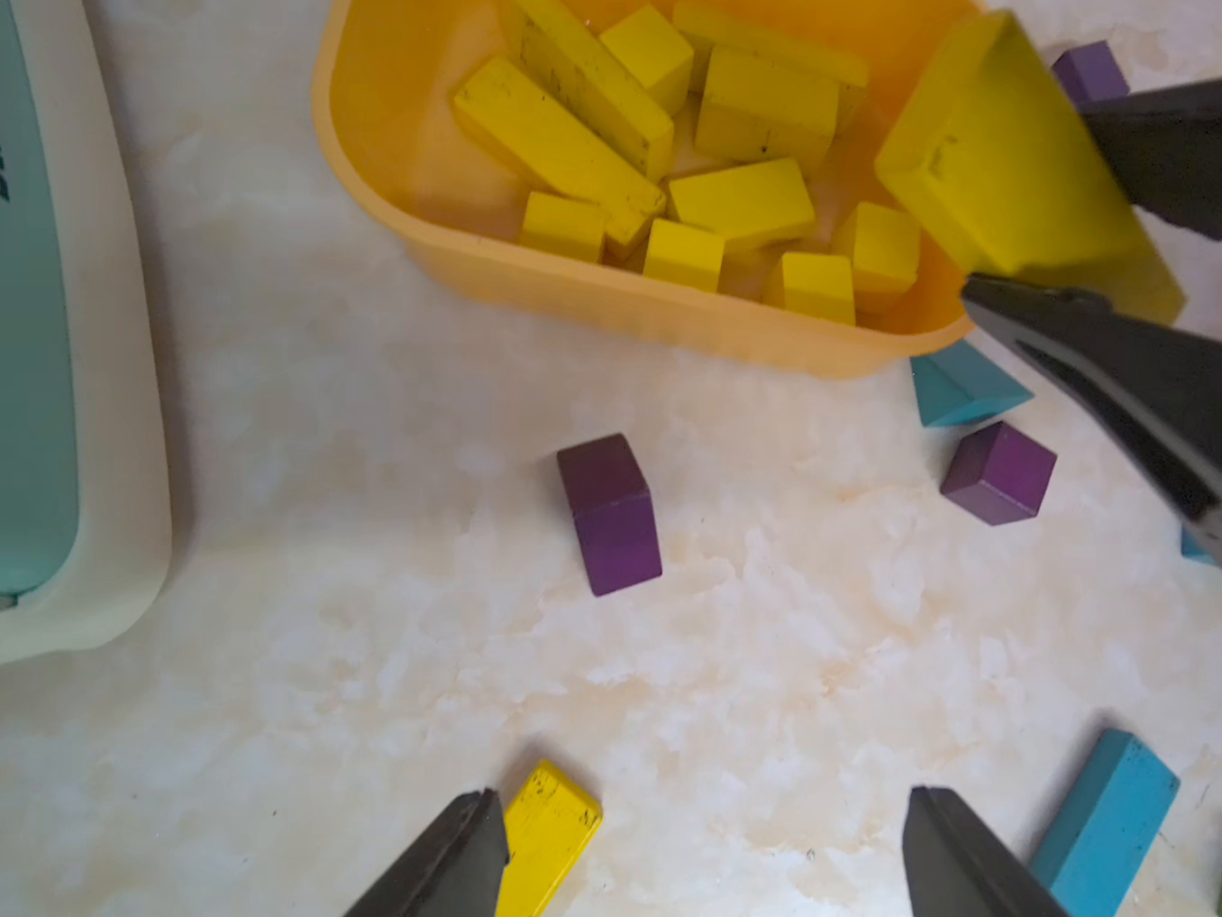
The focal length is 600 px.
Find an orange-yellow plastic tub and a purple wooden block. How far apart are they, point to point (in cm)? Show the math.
Orange-yellow plastic tub: at (413, 30), depth ≈ 23.5 cm
Purple wooden block: at (598, 466), depth ≈ 23.6 cm
Difference across the image ≈ 17.5 cm
Depth difference = 23.6 − 23.5 = 0.1 cm
Straight-line distance = √(difference across the image² + depth difference²) = √(17.5² + 0.1²) = 17.5 cm
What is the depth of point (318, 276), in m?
0.242
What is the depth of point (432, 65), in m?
0.252
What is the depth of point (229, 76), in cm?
24.9
